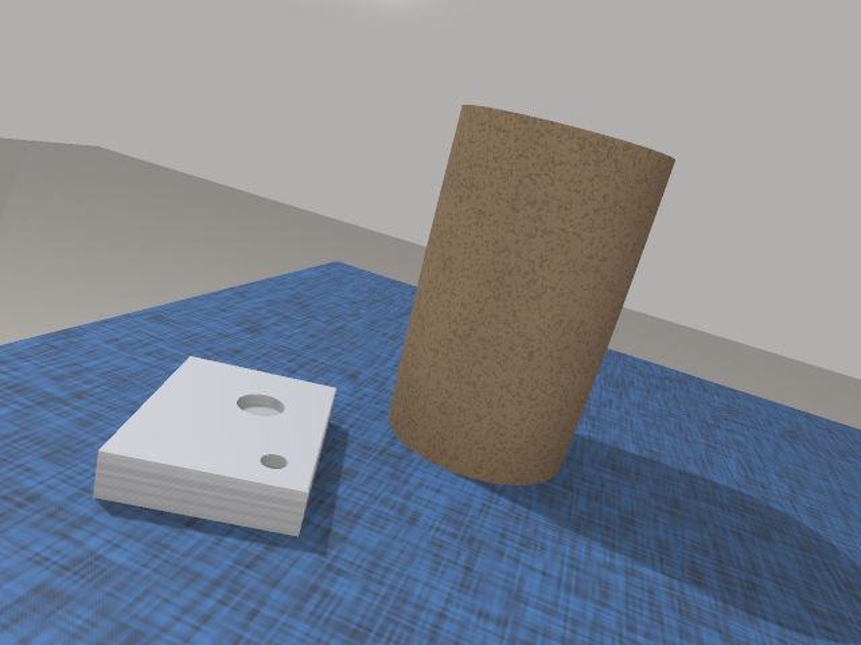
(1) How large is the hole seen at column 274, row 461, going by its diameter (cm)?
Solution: 0.9 centimetres
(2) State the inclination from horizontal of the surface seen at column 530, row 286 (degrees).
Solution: 89 degrees
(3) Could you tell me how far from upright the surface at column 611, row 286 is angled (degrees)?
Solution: 1 degree
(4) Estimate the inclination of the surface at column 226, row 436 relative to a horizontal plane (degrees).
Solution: 0 degrees
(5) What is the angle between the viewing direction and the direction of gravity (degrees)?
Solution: 74 degrees
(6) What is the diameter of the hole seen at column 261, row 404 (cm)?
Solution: 1.8 centimetres
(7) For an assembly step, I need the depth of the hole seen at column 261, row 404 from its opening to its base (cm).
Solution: 0.4 centimetres
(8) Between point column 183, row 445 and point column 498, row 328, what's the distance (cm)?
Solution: 11.9 centimetres
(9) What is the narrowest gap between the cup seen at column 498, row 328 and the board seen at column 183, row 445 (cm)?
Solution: 2.8 centimetres
